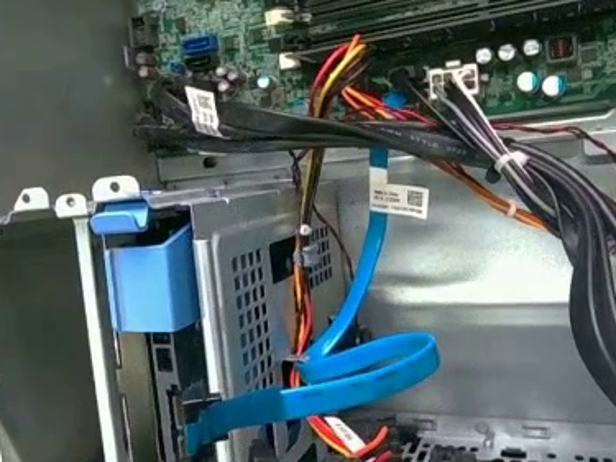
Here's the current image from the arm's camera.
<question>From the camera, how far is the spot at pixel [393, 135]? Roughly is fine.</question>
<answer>About 24 cm</answer>
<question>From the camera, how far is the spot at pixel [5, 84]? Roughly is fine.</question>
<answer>About 23 cm</answer>
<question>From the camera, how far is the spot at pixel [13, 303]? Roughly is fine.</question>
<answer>About 23 cm</answer>
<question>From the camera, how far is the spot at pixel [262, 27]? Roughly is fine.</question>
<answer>About 32 cm</answer>
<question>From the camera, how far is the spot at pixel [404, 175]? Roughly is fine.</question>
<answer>About 32 cm</answer>
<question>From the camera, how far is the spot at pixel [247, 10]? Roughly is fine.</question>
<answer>About 32 cm</answer>
